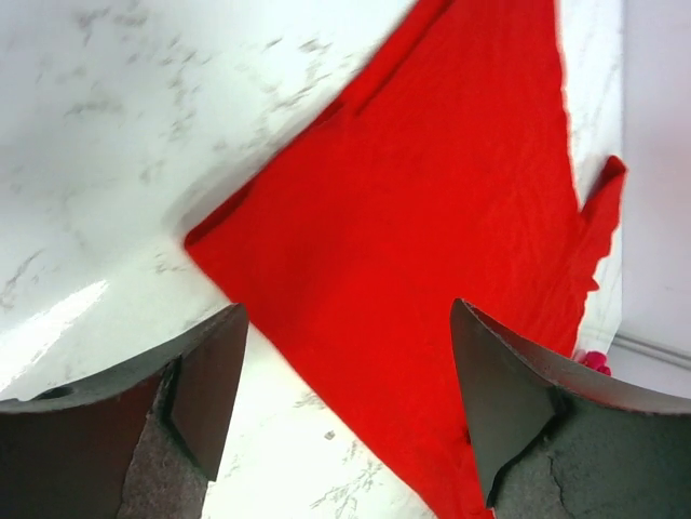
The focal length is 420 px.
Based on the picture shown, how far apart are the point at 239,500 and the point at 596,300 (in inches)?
26.85

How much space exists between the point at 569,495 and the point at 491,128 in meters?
0.32

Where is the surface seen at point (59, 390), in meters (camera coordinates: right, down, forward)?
(-0.053, 0.023, 0.076)

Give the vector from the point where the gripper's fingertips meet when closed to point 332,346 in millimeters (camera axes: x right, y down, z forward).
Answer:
(-11, 36, 119)

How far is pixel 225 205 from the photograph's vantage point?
0.20 meters

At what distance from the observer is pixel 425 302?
333 millimetres

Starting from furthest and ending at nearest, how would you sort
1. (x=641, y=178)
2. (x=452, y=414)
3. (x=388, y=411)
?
(x=641, y=178) > (x=452, y=414) > (x=388, y=411)

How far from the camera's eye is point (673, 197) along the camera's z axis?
2.065 ft

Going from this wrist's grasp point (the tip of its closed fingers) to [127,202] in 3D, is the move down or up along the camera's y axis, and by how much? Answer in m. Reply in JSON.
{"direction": "up", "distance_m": 0.042}

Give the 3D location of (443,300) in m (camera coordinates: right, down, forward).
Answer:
(0.076, 0.032, 0.351)

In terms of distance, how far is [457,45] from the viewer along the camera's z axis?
28.2 cm

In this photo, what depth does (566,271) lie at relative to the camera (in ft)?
1.81

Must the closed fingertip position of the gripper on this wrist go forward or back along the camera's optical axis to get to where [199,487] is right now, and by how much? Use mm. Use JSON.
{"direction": "back", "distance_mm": 47}

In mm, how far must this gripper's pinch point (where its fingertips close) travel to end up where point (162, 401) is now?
76

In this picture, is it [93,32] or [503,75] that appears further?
[503,75]

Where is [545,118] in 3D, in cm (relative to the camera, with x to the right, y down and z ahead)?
(18.6, -13.7, 40.3)

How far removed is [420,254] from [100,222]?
211mm

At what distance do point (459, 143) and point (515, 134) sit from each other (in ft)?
0.28

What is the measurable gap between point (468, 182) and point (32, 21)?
278mm

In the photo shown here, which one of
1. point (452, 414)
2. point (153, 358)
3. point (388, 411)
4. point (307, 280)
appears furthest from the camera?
point (452, 414)

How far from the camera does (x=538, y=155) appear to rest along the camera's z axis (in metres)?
0.41

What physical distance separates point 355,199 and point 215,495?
18.5 cm

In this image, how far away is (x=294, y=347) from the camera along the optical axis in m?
0.25

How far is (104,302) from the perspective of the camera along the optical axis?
169 millimetres

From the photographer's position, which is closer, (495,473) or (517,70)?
(495,473)

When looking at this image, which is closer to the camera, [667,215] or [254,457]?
[254,457]

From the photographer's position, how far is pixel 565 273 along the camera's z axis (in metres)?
0.55
